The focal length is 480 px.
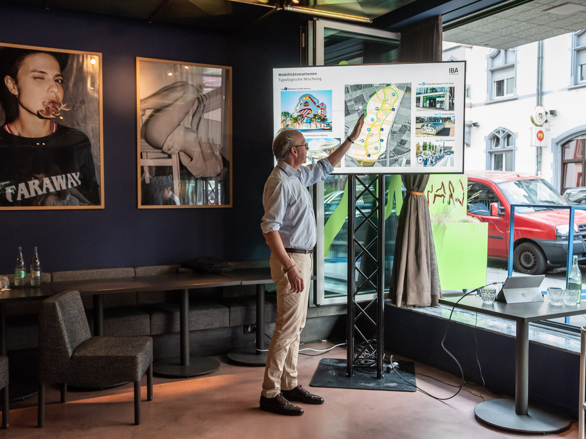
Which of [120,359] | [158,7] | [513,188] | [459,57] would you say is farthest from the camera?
[459,57]

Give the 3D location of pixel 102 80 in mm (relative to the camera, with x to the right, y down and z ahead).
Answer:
(-1578, -1149, 4011)

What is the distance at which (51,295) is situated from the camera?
2.90 m

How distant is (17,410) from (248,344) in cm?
184

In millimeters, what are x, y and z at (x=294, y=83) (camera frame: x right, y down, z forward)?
(14, -1004, 3572)

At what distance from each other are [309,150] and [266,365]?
154 cm

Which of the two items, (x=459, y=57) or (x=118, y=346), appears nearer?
(x=118, y=346)

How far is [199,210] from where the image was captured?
4.47m

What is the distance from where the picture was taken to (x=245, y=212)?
468 cm

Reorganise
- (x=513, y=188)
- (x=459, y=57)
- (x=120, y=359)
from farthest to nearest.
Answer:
(x=459, y=57) → (x=513, y=188) → (x=120, y=359)

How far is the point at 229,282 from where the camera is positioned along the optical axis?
3.70 meters

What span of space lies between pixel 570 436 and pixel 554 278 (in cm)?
318

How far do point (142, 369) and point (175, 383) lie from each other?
698 mm

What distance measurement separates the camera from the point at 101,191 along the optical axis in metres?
4.04

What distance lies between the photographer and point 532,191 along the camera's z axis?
5776 millimetres

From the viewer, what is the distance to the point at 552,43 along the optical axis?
7.37 meters

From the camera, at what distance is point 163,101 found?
4.25 meters

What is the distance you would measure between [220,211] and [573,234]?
292 centimetres

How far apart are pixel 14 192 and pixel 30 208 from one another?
0.56 ft

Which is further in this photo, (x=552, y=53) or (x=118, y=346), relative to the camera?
(x=552, y=53)

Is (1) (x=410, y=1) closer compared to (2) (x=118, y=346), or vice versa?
(2) (x=118, y=346)

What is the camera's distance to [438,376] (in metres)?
3.62

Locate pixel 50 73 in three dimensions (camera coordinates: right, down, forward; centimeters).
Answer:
(-192, -116, 384)
